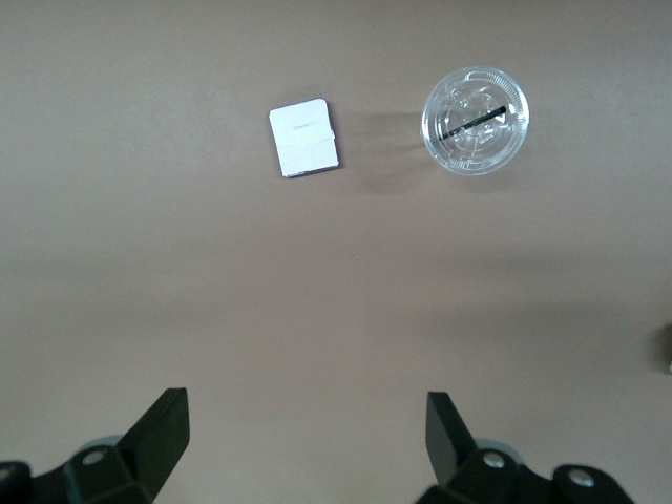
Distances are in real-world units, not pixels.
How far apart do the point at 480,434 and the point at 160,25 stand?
0.711 metres

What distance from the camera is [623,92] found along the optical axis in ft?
1.614

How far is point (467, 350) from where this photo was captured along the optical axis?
0.568 meters

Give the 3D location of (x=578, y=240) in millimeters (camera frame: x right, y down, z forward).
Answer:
(314, -17, 530)

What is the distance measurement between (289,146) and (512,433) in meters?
0.514

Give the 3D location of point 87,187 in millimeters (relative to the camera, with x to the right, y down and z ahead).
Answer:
(-351, -93, 563)

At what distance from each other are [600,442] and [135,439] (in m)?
0.672

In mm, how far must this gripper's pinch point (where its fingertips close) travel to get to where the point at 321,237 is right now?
399

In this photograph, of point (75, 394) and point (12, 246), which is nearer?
point (12, 246)

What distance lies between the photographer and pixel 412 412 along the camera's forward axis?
593mm

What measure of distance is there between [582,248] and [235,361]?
505 mm

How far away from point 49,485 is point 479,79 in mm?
405

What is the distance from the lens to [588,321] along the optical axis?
549 millimetres

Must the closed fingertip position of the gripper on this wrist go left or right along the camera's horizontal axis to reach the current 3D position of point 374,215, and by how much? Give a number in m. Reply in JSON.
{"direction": "right", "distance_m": 0.058}

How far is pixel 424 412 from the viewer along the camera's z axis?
0.591 meters

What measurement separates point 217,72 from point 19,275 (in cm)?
42.0

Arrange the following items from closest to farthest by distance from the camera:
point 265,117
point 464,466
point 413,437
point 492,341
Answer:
point 464,466
point 265,117
point 492,341
point 413,437

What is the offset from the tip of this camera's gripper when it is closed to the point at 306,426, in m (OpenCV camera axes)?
(-0.038, 0.201, 0.447)

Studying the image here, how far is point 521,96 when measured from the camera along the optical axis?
374 mm

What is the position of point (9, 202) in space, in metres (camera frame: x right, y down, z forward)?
(-0.470, -0.074, 0.575)

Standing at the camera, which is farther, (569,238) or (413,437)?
(413,437)

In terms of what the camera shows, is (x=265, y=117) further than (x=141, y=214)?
No

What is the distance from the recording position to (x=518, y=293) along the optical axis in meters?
0.548

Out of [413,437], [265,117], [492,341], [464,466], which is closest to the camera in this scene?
[464,466]

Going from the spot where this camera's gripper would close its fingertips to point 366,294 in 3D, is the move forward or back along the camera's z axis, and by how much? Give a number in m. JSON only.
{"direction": "forward", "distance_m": 0.401}

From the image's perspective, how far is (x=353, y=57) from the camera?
0.507 meters

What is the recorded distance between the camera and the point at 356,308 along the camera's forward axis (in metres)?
0.569
